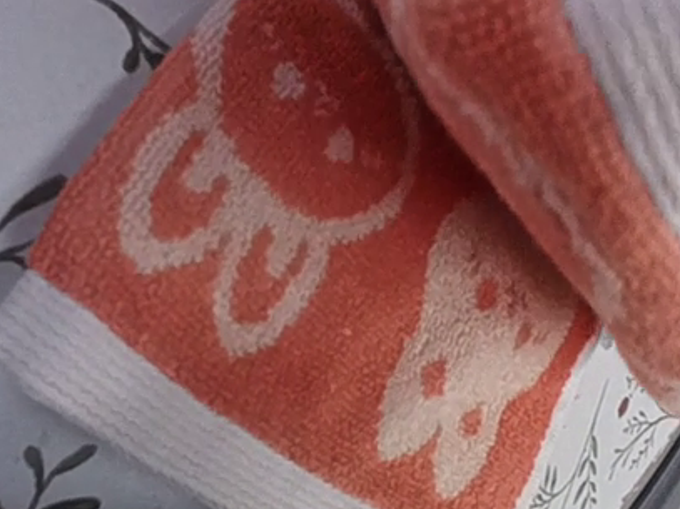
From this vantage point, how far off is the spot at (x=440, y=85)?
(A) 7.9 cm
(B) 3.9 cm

A

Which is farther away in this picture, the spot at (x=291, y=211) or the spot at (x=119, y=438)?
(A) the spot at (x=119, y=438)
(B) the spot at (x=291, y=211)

B

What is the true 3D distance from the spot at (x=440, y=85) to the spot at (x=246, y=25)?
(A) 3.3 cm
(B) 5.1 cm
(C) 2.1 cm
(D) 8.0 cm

A

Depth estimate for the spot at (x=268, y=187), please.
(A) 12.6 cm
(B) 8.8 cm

B

